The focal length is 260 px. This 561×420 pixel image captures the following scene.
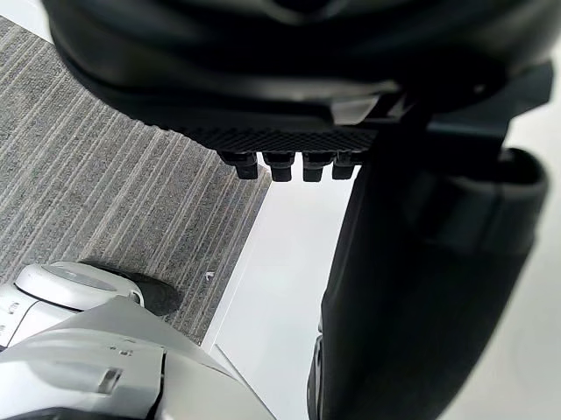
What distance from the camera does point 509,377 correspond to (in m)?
0.109

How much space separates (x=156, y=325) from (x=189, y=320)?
40.1 cm

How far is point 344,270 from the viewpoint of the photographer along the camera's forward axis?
0.061 metres

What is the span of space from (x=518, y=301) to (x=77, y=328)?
242mm

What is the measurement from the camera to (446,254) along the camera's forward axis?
0.169 feet

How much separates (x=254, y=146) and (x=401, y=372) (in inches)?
2.63

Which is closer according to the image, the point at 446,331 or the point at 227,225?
the point at 446,331

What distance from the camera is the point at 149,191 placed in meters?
0.579

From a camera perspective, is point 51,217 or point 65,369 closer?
point 65,369

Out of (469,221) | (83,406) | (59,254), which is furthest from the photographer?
(59,254)

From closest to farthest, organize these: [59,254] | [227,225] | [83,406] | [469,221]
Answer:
[469,221] < [83,406] < [59,254] < [227,225]

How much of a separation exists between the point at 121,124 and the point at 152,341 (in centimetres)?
58.3

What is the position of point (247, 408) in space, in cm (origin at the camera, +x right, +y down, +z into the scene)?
(-2.0, 8.8, 12.4)

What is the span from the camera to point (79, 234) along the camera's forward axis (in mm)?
513

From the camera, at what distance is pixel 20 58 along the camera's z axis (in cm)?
51.1

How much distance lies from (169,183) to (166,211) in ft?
0.216

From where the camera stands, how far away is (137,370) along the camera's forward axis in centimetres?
11.3

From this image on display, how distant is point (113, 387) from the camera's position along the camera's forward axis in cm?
10.1

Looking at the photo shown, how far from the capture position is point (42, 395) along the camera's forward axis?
9.1 centimetres

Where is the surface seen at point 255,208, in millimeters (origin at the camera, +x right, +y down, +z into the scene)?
(-92, -38, 684)

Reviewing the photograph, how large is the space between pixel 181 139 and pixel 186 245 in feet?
0.827

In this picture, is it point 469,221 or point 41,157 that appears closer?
point 469,221

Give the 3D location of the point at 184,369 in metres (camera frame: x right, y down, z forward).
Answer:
(-0.050, 0.069, 0.123)
